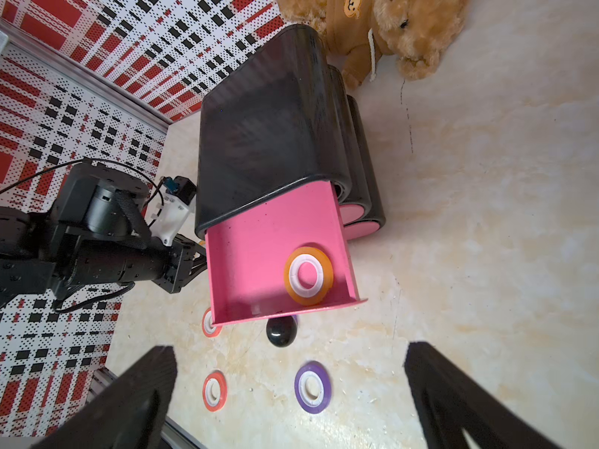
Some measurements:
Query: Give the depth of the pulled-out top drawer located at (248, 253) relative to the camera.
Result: 31.0 cm
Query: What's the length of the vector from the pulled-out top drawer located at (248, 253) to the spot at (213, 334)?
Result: 25.7 cm
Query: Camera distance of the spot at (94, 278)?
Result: 26.9 cm
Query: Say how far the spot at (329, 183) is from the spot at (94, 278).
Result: 27.4 cm
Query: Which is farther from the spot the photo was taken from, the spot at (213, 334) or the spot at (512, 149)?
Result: the spot at (213, 334)
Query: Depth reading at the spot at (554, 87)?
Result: 30.3 cm
